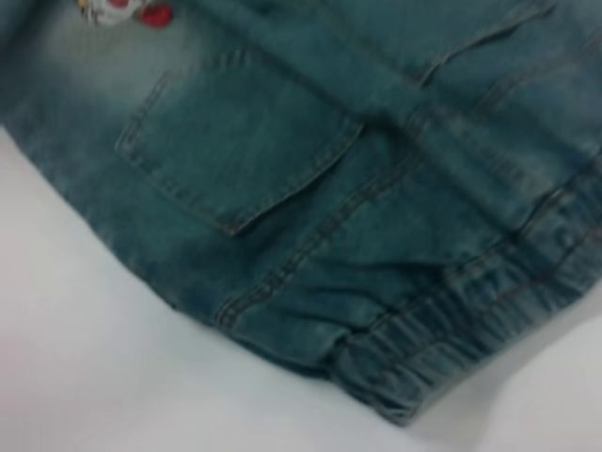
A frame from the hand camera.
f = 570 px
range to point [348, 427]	26 centimetres
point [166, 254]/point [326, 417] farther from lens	point [166, 254]
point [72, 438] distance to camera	28 centimetres
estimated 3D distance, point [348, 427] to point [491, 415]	6 centimetres
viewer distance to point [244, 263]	31 centimetres
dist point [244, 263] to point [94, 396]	10 centimetres
